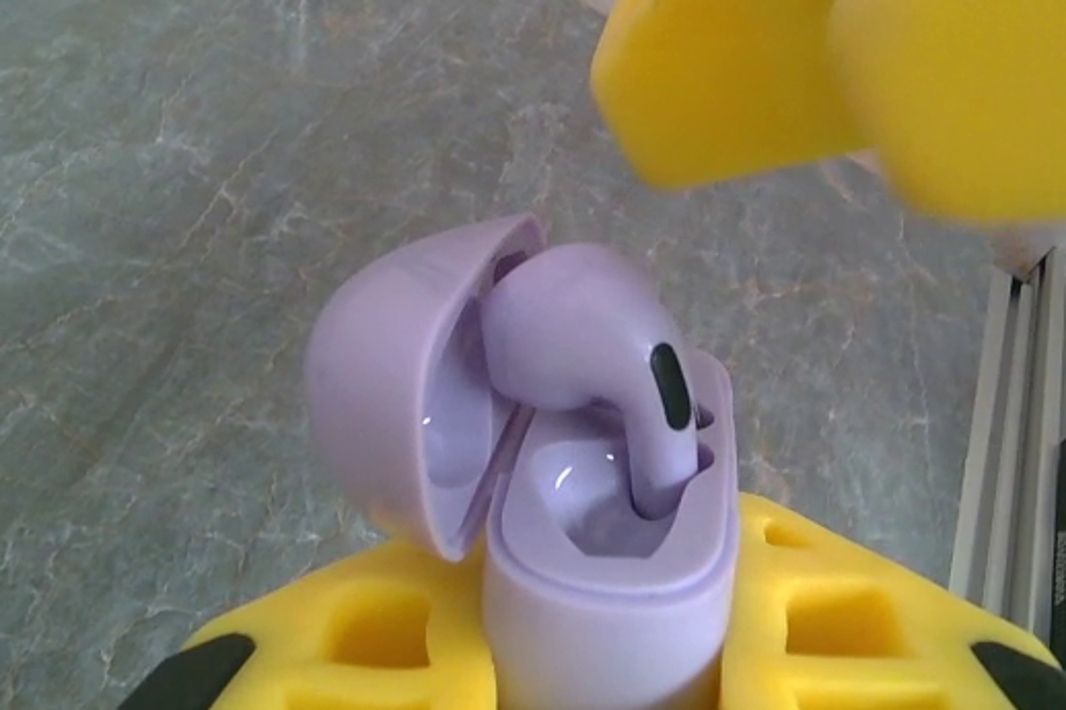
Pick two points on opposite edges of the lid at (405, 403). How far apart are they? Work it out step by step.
Real size ≈ 2.6 cm
Edge pixels: (383, 527), (436, 236)
Size in pixels = sqrt((436 - 383)^2 + (527 - 236)^2) = 296 px
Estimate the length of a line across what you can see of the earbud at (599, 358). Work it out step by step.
Real size ≈ 2.2 cm
Edge pixels: (505, 276), (696, 442)
Size in pixels = sqrt((696 - 505)^2 + (442 - 276)^2) = 253 px
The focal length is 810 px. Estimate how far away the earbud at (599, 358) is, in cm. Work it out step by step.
Depth = focal length * real size / size in pixels = 810 * 2.2 / 253 = 7.0 cm
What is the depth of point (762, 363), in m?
0.409
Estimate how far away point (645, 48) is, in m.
0.084
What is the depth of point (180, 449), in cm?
27.5
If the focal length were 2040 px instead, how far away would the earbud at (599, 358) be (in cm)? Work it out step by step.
Depth = focal length * real size / size in pixels = 2040 * 2.2 / 253 = 17.7 cm
